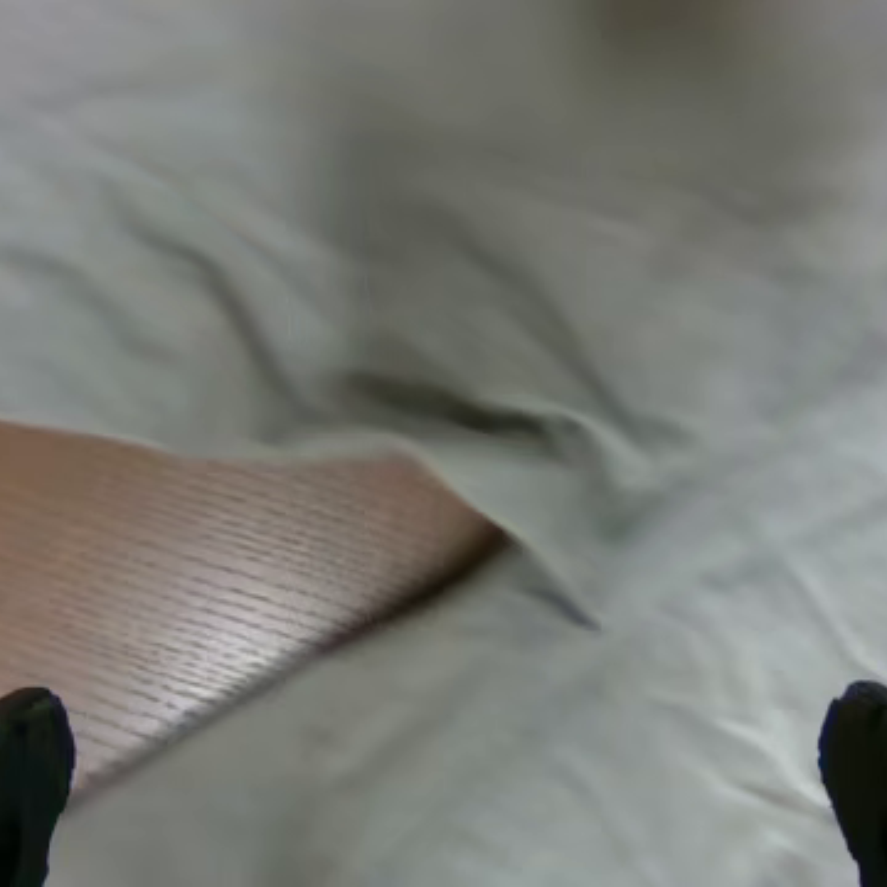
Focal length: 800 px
In my own camera frame, to point at the white garment at (752, 272) I have to go up.
Projected onto the approach axis, the distance from the fingertips to the white garment at (752, 272) comes to 178 mm.
To line up with the white garment at (752, 272), the gripper must shift right.
